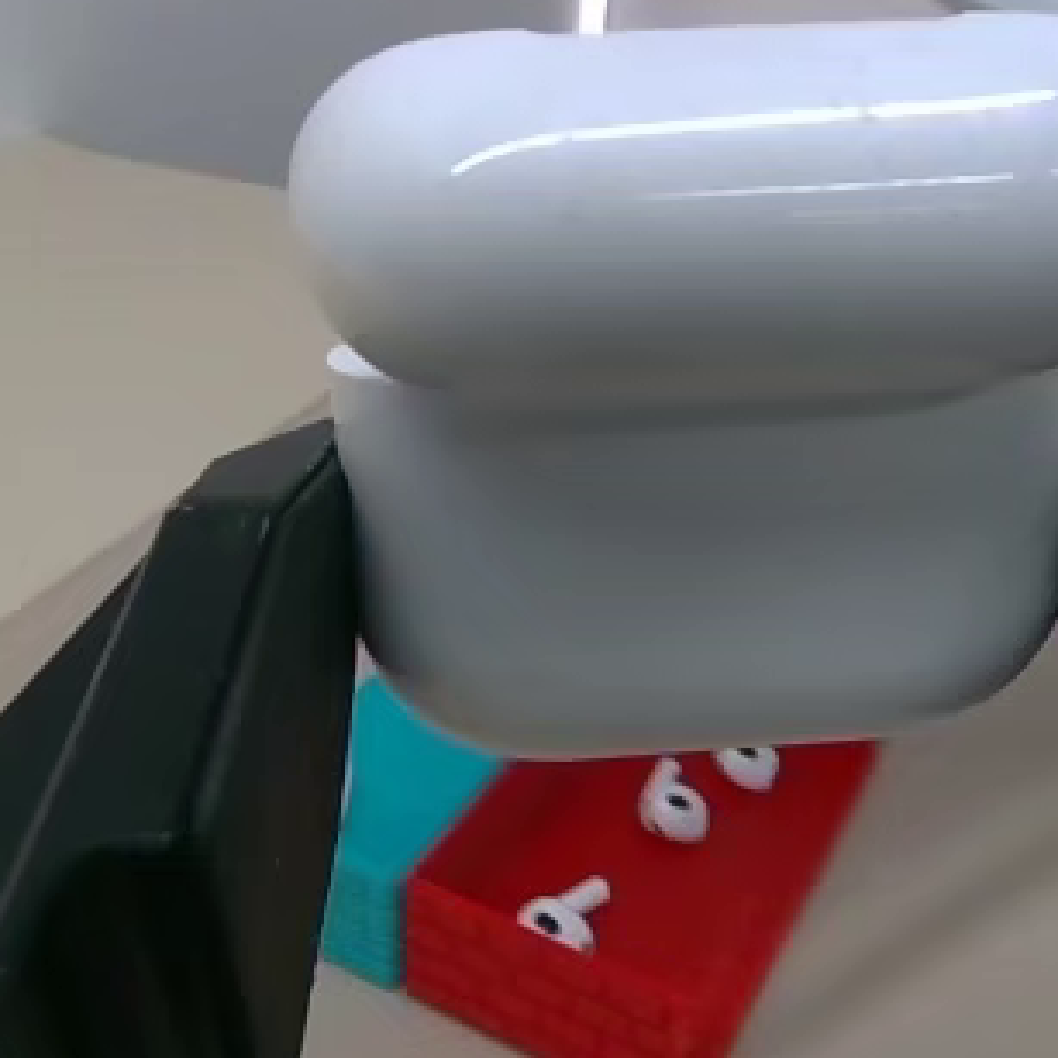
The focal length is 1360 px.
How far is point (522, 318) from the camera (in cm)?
7.5
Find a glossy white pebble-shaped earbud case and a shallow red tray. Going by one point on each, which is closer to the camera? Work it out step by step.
Glossy white pebble-shaped earbud case: at (721, 318), depth: about 7.5 cm
Shallow red tray: at (635, 1018), depth: about 27.1 cm
Comparison: 7.5 < 27.1
Closer to the camera: glossy white pebble-shaped earbud case
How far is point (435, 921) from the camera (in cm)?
29.3
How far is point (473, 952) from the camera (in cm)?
28.9
